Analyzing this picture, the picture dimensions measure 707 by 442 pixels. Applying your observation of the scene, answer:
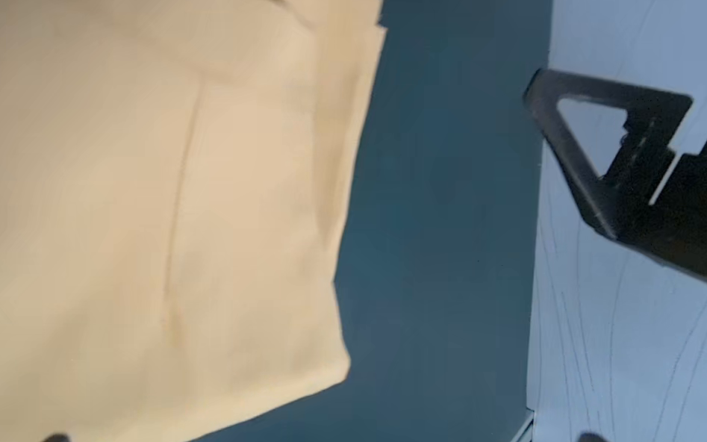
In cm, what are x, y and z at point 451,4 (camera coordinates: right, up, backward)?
(7.7, 16.2, -39.6)

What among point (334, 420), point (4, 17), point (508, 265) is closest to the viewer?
point (4, 17)

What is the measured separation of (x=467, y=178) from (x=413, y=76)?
12.9cm

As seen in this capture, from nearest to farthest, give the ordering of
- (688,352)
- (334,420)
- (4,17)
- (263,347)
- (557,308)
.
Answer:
(4,17) → (263,347) → (334,420) → (688,352) → (557,308)

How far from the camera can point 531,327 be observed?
72.7 cm

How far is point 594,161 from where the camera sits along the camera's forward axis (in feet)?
0.747

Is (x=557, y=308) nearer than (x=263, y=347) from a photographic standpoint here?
No

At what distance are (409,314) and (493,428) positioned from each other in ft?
0.886

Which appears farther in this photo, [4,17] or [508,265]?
[508,265]

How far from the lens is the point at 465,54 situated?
426 mm

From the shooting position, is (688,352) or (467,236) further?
(688,352)

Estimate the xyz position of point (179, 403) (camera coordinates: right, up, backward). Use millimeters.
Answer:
(-71, -69, -205)

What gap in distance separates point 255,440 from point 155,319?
105 millimetres

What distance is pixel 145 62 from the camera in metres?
0.177

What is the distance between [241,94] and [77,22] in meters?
0.071

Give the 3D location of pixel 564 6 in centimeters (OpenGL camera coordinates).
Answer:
(27.3, 26.2, -65.6)

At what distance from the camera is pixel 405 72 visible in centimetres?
34.8

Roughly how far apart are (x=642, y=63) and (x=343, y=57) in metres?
0.501

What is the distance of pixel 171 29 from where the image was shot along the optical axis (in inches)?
7.29

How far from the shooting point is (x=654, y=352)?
65.1 centimetres

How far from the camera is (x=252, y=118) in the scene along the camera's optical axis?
0.220 meters

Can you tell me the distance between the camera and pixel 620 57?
2.077 ft

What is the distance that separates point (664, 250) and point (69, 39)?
0.235m
